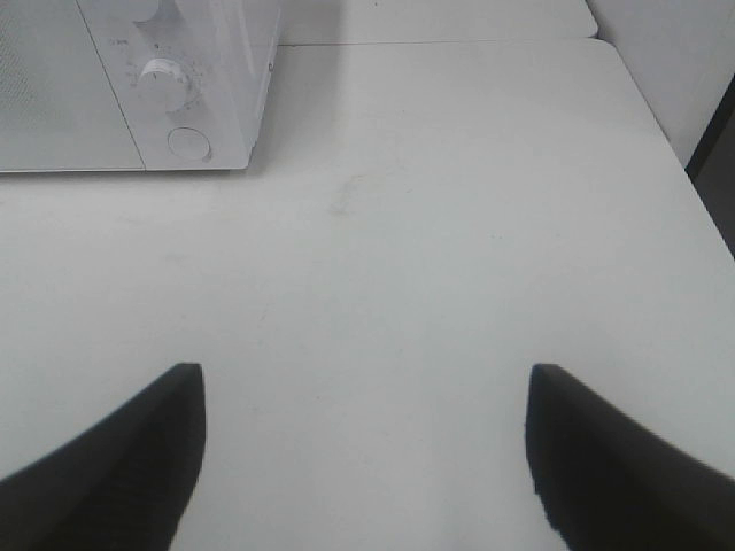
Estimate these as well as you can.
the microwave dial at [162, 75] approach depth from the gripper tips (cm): 35
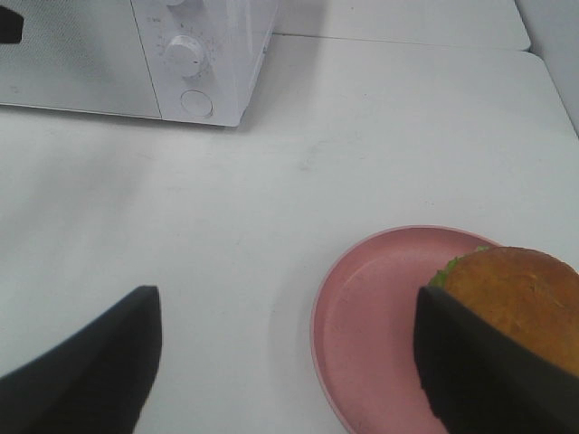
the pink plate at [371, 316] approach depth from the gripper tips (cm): 21
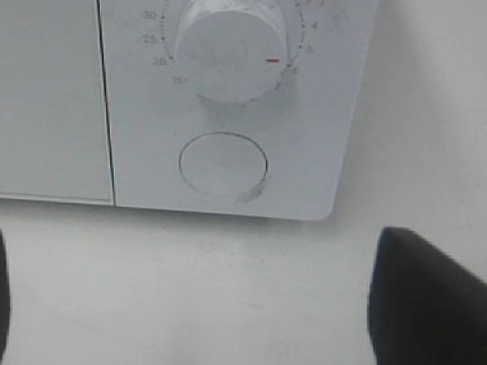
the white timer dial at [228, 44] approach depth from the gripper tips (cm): 10
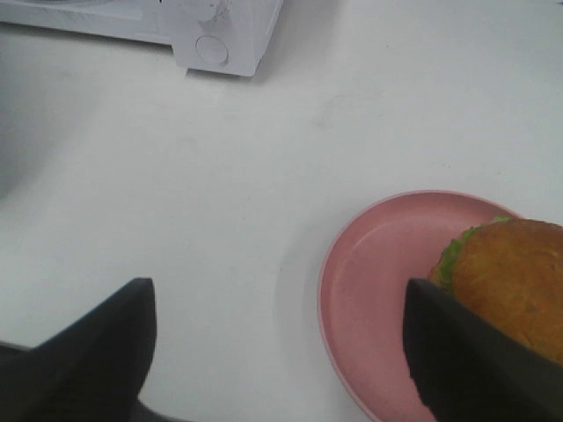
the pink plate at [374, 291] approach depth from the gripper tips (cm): 20
